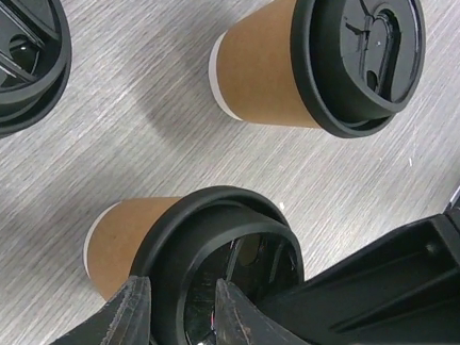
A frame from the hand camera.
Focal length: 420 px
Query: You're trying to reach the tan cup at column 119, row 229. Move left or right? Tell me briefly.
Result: Left, as far as I can tell.
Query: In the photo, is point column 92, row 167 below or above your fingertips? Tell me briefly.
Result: In the photo, point column 92, row 167 is above the fingertips.
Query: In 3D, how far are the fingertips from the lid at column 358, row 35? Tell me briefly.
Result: 14.8 cm in a straight line.
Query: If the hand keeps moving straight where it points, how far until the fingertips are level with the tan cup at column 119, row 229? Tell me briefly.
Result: Looks like 4.9 cm.
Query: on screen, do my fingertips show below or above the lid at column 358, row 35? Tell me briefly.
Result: The fingertips appear below the lid at column 358, row 35 in the photo.
